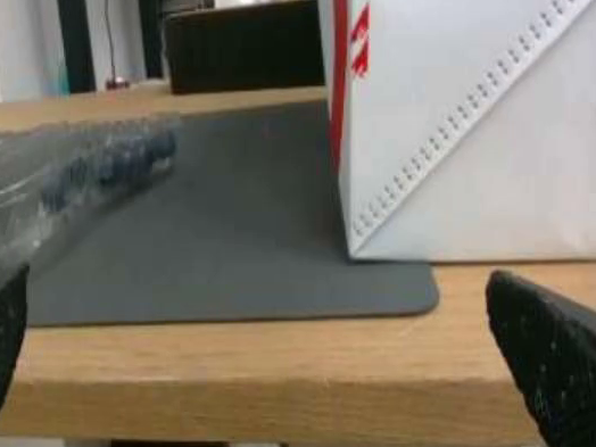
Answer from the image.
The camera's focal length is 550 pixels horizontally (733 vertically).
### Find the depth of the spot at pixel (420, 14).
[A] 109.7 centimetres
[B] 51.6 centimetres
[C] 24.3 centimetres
[C] 24.3 centimetres

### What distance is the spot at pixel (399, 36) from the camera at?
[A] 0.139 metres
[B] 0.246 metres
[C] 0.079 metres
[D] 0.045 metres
[B] 0.246 metres

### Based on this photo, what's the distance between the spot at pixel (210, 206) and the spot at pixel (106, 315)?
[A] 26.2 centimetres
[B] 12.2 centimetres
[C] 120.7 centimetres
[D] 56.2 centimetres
[B] 12.2 centimetres

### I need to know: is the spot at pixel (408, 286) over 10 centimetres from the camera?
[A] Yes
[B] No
[A] Yes

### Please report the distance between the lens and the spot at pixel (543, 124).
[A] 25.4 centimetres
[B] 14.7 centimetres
[A] 25.4 centimetres

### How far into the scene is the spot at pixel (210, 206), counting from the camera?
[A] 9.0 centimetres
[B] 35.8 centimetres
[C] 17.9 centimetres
[B] 35.8 centimetres

